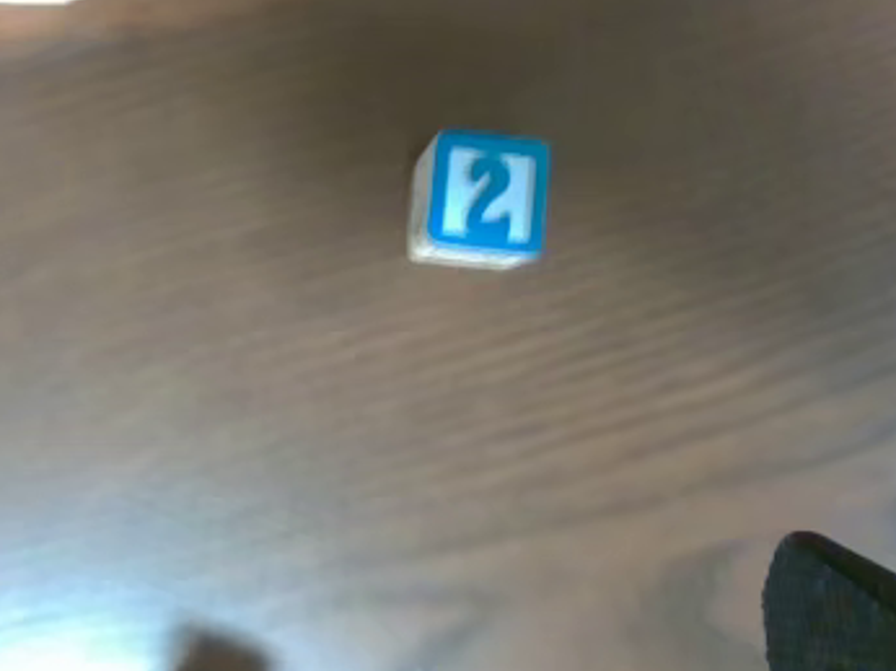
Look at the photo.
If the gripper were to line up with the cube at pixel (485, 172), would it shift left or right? right
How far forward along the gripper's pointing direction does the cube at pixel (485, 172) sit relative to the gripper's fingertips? 13.4 centimetres
